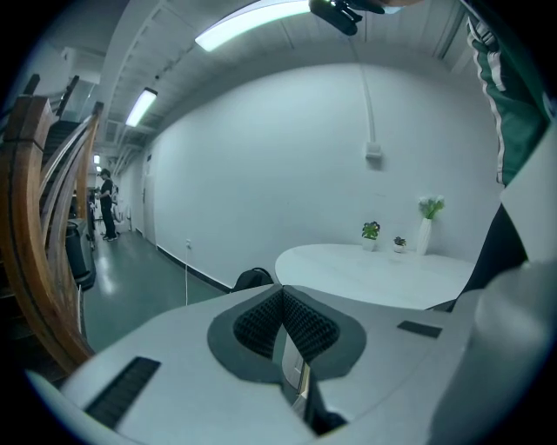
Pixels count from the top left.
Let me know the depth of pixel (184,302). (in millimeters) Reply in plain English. Around 973 mm.
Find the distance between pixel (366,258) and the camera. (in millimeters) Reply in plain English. Close to 533 mm.
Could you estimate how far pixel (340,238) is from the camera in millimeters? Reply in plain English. Around 799 mm.
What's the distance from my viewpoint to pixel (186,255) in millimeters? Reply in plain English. Roughly 1469 mm.
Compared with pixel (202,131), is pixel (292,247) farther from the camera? No.
